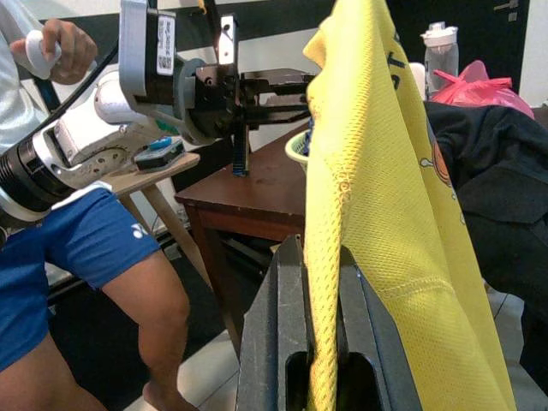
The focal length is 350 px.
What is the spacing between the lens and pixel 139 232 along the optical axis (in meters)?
0.73

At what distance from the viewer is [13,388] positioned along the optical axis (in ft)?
1.93

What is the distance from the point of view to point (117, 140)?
302mm

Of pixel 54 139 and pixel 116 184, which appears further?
pixel 116 184

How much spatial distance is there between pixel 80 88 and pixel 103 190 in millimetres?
509

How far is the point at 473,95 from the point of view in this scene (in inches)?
29.27

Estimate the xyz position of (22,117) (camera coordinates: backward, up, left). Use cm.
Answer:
(-70.1, 16.5, 51.9)

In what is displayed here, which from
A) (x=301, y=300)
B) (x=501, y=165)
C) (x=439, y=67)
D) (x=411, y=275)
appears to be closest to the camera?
(x=301, y=300)

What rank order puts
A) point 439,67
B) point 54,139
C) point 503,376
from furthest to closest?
point 439,67
point 54,139
point 503,376

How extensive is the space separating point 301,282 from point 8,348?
73.6 cm

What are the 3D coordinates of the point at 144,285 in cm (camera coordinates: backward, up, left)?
(-71.1, -18.3, 27.2)

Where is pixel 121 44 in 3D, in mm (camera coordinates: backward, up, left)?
(-211, 95, 95)

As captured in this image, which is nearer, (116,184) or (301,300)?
(301,300)

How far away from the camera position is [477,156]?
1.579ft

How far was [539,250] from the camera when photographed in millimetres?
375

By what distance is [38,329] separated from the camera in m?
0.65

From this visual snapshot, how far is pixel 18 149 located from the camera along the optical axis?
0.30 meters

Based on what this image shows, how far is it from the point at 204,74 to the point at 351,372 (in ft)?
0.81

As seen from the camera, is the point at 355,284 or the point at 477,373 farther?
the point at 477,373

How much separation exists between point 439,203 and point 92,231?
678mm

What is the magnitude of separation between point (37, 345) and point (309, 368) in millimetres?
769

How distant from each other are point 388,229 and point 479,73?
83.1 centimetres

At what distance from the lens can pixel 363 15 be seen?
0.384ft
